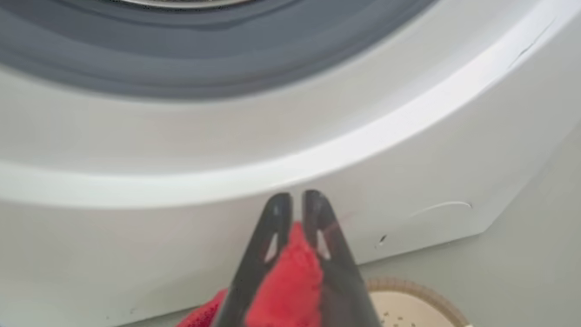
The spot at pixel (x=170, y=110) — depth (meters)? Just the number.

0.271

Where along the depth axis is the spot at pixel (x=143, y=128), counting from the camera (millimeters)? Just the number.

276

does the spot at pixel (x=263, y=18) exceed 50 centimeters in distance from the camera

No

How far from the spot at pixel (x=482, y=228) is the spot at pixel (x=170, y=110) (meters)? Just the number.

0.412

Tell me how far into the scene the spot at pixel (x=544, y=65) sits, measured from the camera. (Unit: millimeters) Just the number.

294

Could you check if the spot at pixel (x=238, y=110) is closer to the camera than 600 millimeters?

Yes

